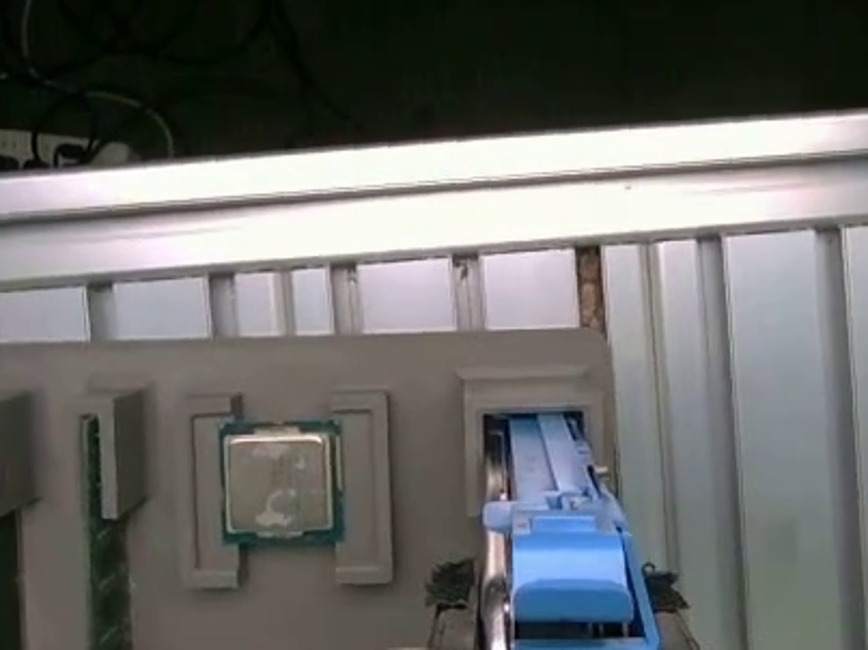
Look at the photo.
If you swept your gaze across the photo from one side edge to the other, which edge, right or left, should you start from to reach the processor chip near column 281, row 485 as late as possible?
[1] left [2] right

2

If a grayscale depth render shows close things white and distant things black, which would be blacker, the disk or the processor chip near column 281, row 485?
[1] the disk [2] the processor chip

2

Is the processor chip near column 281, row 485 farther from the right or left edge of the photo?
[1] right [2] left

1

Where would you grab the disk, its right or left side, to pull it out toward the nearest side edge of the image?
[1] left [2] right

2

